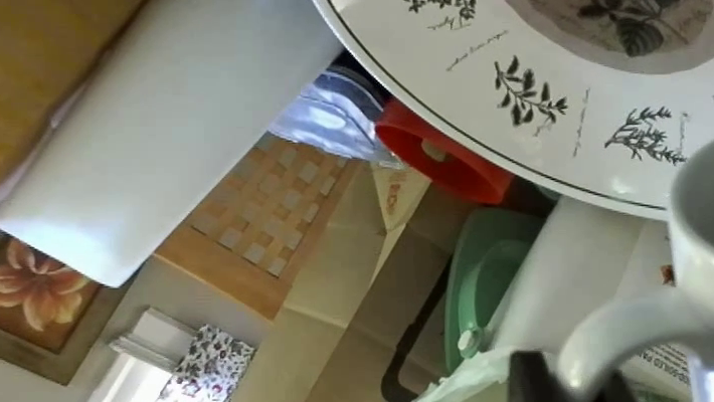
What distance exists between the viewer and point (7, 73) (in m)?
0.506

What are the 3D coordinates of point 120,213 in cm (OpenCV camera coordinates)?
(-16.7, 1.0, 55.1)

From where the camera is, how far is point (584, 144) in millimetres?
467

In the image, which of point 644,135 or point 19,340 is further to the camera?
point 19,340

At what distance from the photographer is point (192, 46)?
551 millimetres

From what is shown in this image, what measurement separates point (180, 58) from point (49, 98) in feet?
0.292

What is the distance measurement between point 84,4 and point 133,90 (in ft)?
0.201

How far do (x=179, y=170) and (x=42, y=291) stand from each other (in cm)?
126.9

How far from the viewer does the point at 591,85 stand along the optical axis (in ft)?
1.475

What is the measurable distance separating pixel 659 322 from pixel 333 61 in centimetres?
47.0

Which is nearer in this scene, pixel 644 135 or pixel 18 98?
pixel 644 135

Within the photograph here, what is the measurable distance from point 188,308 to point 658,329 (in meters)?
1.784

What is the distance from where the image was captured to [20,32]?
1.660 feet

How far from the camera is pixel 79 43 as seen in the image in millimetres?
525

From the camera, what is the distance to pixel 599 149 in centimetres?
46.2

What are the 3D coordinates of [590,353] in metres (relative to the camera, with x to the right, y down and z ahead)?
(0.047, 0.031, 0.143)

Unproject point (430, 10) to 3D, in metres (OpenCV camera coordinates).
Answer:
(0.045, -0.114, 0.452)

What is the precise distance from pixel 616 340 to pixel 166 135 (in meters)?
0.458

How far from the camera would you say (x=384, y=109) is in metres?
0.572

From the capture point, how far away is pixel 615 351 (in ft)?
0.458

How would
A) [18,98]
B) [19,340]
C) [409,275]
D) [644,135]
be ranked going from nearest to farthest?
[644,135], [18,98], [409,275], [19,340]

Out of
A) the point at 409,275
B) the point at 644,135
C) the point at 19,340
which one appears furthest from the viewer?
the point at 19,340

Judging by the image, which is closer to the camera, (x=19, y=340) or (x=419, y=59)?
(x=419, y=59)
